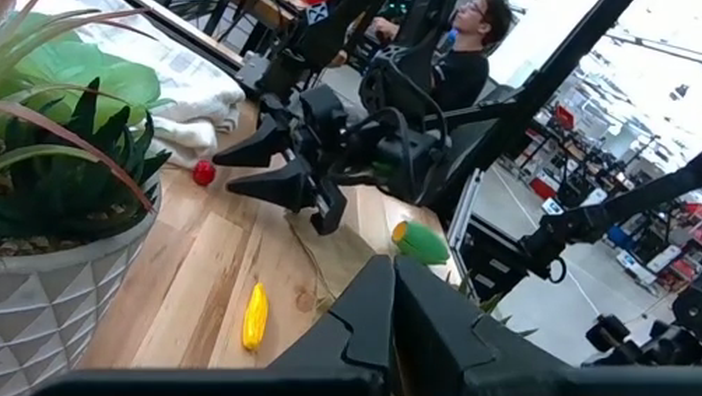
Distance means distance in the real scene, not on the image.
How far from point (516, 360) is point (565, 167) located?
458.8cm

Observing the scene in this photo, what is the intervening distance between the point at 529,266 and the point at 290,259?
0.601 m

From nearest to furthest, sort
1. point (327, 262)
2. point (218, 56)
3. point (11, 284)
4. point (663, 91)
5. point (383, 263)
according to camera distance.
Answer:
point (383, 263), point (11, 284), point (327, 262), point (218, 56), point (663, 91)

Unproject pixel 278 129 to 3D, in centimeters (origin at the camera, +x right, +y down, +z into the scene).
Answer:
(-8.2, -7.9, 52.3)

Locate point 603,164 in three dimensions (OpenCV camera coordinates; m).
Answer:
(2.266, -0.301, 3.998)

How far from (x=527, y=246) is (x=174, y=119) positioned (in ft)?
2.299

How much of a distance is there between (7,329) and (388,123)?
397mm

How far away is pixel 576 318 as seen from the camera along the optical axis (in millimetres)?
3275

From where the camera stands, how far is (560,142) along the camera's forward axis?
4.213 metres

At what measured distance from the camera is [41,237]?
15.4cm

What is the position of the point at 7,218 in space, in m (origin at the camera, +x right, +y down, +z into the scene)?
(-0.108, 0.007, 0.144)

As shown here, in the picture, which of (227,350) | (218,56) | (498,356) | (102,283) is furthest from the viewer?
(218,56)

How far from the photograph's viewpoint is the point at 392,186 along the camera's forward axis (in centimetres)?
51.6

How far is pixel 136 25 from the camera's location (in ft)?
1.885

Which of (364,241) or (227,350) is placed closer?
(227,350)

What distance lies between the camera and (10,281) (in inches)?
5.38

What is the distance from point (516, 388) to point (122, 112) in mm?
161

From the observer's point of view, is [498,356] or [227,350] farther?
[227,350]

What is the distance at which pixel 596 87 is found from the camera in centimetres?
404.0

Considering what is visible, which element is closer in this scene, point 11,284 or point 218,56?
point 11,284

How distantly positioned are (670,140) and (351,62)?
3.974 metres

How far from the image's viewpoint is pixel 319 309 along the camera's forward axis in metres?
0.413

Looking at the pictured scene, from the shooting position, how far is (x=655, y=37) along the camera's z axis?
3704mm
